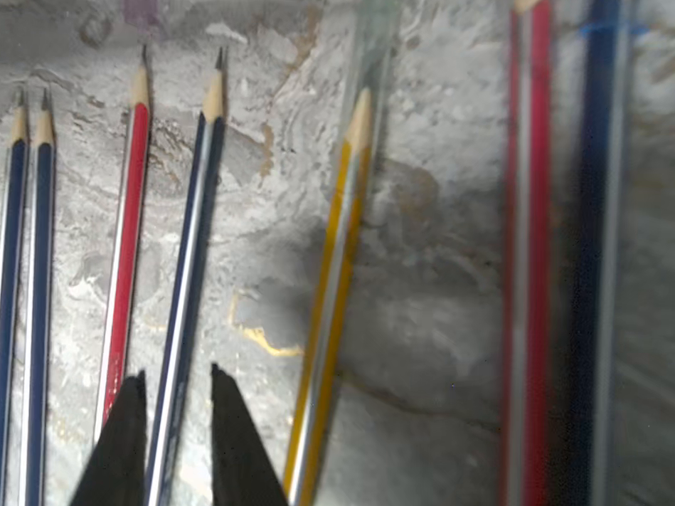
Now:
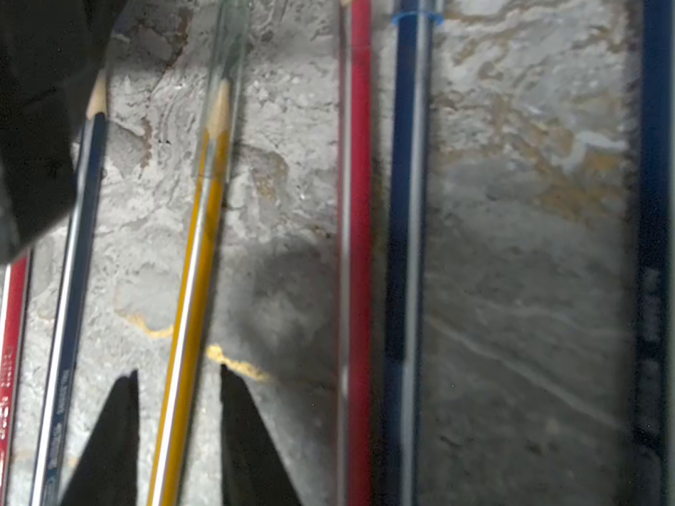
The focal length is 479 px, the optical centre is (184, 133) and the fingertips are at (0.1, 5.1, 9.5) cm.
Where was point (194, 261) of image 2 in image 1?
[329, 281]
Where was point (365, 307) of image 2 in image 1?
[539, 345]
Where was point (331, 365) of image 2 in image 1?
[494, 404]
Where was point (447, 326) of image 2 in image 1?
[639, 373]
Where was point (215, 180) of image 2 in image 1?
[356, 196]
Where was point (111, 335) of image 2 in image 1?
[227, 349]
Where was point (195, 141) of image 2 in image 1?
[327, 152]
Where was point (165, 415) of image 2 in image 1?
[298, 440]
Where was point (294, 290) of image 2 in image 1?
[445, 319]
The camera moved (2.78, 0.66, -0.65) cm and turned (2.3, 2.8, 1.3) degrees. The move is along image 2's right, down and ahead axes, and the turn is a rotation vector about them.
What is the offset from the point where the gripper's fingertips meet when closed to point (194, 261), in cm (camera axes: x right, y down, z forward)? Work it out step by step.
Same point in image 1: (329, 281)
Lens distortion: small
Without the rotation = (329, 281) rotated by (-2.3, -2.8, -1.3) degrees = (309, 297)
Shift in x = 309 − 194 = 115 px
Pixels from centre = 309 − 184 = 125 px
Depth = (focal length × move right − pixels from centre × move ahead) / shift = (479 × 2.78 − 125 × (-0.65)) / 115 = (1331.62 − (-81.25)) / 115 = 1412.87 / 115 = 12.3 cm
Right of the camera ≈ 0.3 cm
Down from the camera ≈ 3.1 cm
From the fingertips = (right, down, depth) − fingertips = (0.3, 3.1, 12.3) − (0.1, 5.1, 9.5) = (0.2, -2.0, 2.8) cm
Would the fingertips close on that exact spot? no
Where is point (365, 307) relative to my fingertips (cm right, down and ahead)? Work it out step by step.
Same point in image 1: (539, 345)
Lens distortion: small
Without the rotation = (539, 345) rotated by (-2.3, -2.8, -1.3) degrees = (515, 353)
Shift in x = 515 − 365 = 150 px
Pixels from centre = 515 − 184 = 331 px
Depth = (focal length × move right − pixels from centre × move ahead) / shift = (479 × 2.78 − 331 × (-0.65)) / 150 = (1331.62 − (-215.15)) / 150 = 1546.77 / 150 = 10.3 cm
Right of the camera ≈ 3.9 cm
Down from the camera ≈ 3.5 cm
From the fingertips = (right, down, depth) − fingertips = (3.9, 3.5, 10.3) − (0.1, 5.1, 9.5) = (3.8, -1.6, 0.8) cm
Would the fingertips close on that exact spot? maybe
